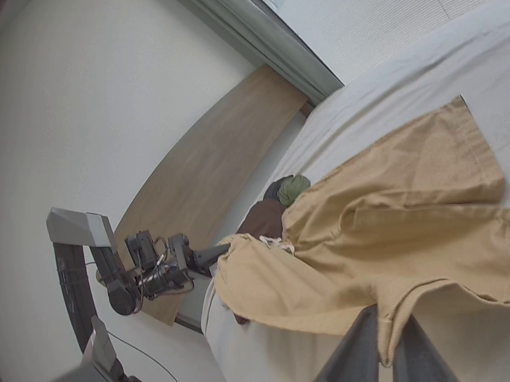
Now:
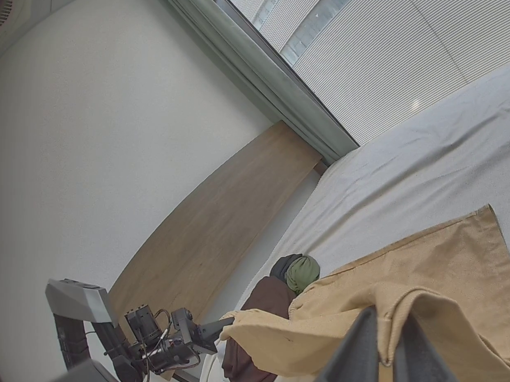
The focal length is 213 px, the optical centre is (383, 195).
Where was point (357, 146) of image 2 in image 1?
[342, 85]
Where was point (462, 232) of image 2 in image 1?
[437, 117]
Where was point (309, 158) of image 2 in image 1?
[295, 100]
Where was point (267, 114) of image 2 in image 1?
[251, 59]
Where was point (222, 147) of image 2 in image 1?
[208, 94]
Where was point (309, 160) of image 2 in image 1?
[295, 102]
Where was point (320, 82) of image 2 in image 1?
[304, 23]
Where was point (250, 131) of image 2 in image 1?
[234, 76]
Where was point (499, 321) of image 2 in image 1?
[468, 168]
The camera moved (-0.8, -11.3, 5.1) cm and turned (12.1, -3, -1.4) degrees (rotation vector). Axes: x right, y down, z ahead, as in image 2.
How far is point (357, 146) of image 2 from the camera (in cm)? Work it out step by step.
Same point in image 1: (342, 85)
Lens distortion: too large to triangulate
Depth by eye ≈ 138.6 cm
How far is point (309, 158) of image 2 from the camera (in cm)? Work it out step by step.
Same point in image 1: (295, 100)
Lens distortion: too large to triangulate
Depth by eye ≈ 138.8 cm
